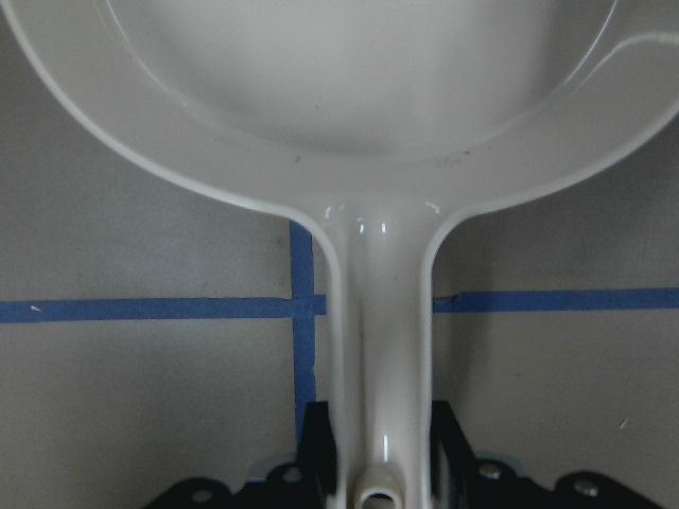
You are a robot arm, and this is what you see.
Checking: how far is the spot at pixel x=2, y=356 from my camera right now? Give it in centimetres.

22.2 cm.

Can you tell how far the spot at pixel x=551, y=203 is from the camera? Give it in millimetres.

210 mm, roughly.

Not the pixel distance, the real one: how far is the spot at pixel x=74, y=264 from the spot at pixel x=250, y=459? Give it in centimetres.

Somewhere around 12.2 cm.

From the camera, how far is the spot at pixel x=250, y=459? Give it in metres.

Approximately 0.240 m.

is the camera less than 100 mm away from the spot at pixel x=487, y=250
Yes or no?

No.

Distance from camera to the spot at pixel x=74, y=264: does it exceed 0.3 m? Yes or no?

No.

